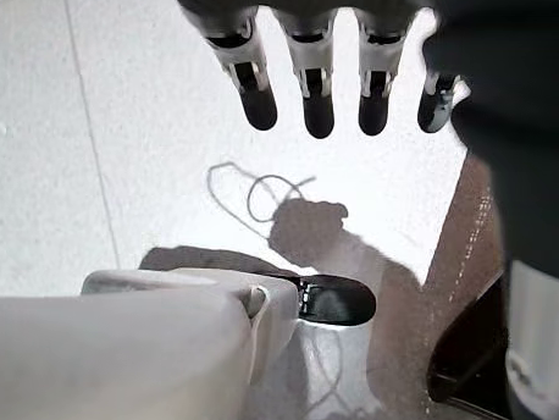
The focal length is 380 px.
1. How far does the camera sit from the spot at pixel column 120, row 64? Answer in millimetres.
593 mm or so.
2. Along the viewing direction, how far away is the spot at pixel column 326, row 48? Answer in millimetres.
Somewhere near 155 mm.
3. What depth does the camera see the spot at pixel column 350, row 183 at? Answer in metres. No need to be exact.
I'd say 0.56 m.
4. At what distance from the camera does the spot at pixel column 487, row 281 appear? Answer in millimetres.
The camera is 531 mm from the spot at pixel column 487, row 281.
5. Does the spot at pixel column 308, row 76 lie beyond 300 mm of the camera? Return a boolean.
False
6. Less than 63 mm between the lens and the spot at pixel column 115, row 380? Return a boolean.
False
